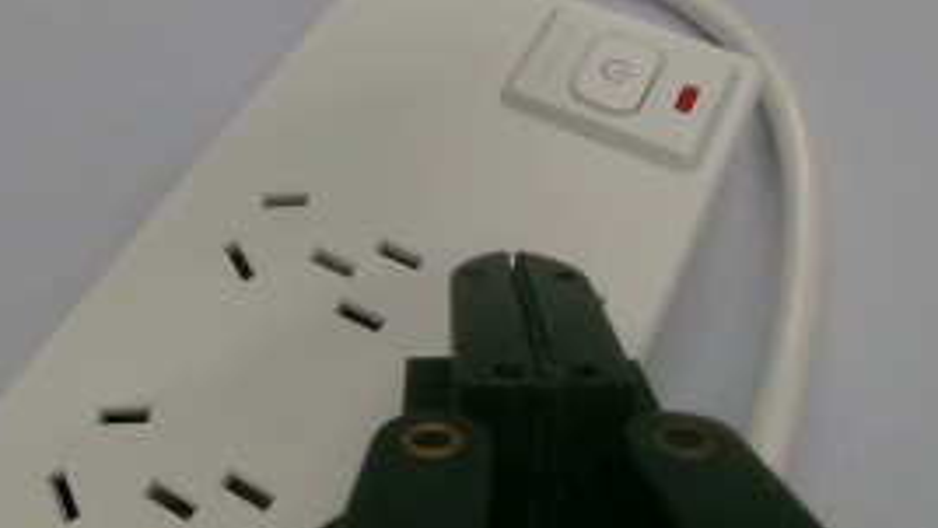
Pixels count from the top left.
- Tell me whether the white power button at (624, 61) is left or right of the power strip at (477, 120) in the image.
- right
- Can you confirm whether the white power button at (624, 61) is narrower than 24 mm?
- yes
